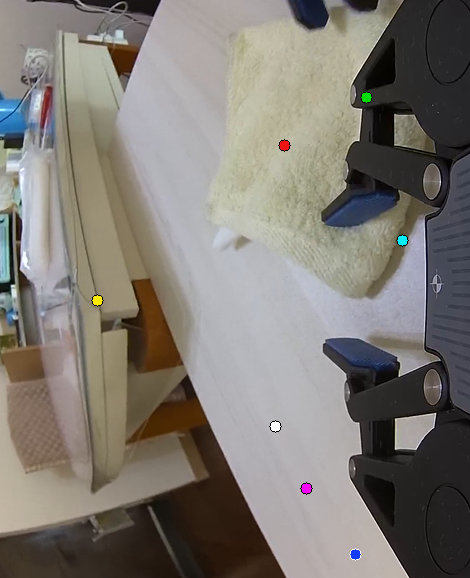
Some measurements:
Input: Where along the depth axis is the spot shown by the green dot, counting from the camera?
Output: 8.2 cm
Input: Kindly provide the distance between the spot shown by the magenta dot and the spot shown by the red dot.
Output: 22.1 cm
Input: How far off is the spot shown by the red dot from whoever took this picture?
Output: 17.6 cm
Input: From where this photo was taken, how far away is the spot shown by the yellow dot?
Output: 32.0 cm
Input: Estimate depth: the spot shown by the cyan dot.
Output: 14.6 cm
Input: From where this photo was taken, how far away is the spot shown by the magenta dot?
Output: 21.2 cm
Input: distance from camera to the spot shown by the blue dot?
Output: 17.4 cm
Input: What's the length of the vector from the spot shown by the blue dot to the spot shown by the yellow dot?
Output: 30.7 cm
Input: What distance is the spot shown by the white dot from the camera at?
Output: 23.3 cm
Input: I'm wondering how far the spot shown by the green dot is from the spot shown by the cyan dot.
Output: 8.1 cm
